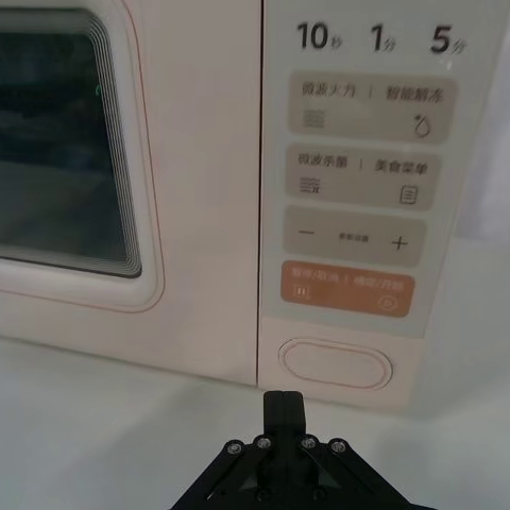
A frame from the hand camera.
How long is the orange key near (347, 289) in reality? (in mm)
58 millimetres.
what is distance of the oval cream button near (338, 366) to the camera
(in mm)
213 millimetres.
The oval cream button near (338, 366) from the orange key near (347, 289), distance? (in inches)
1.9 inches.
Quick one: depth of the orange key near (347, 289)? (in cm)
18.9 centimetres.
